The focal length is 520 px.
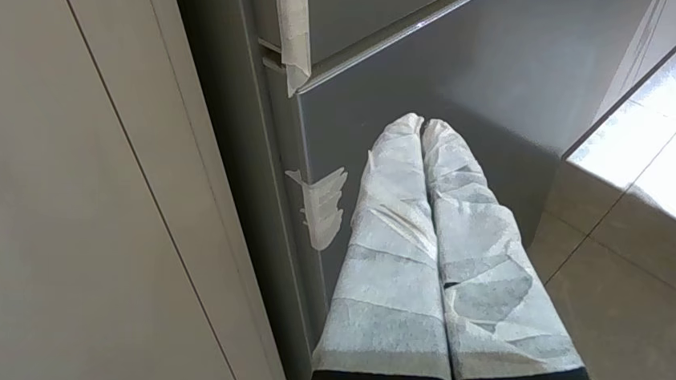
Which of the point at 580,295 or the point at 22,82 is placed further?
the point at 580,295

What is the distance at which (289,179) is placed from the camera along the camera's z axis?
506 millimetres

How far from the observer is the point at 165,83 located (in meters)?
0.433

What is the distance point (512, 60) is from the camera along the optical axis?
64.0 cm

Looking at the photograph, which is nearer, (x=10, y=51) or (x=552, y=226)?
(x=10, y=51)

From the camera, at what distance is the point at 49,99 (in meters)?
0.379

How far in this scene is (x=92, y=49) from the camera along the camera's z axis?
378 mm

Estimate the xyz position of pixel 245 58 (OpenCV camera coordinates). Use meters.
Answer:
(-0.074, -0.107, 0.426)

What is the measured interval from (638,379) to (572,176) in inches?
20.15

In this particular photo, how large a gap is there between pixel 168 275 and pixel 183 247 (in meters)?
0.034

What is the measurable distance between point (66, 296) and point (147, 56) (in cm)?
23.4

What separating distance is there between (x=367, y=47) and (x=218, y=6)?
125 mm

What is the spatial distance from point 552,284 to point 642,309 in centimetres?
18.8

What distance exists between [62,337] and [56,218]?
5.48 inches

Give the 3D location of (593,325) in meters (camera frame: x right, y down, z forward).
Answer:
(0.518, 0.274, 1.036)

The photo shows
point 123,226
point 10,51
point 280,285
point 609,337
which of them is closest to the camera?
point 10,51

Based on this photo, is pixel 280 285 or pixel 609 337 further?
pixel 609 337

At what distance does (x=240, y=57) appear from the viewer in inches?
16.91

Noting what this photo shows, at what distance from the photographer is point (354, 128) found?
47.5 cm

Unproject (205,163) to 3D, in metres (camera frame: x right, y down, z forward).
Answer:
(-0.127, -0.027, 0.514)

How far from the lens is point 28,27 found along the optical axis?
1.127ft

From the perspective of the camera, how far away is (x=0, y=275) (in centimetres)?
43.6

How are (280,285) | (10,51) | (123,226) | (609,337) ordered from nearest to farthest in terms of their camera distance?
(10,51)
(123,226)
(280,285)
(609,337)
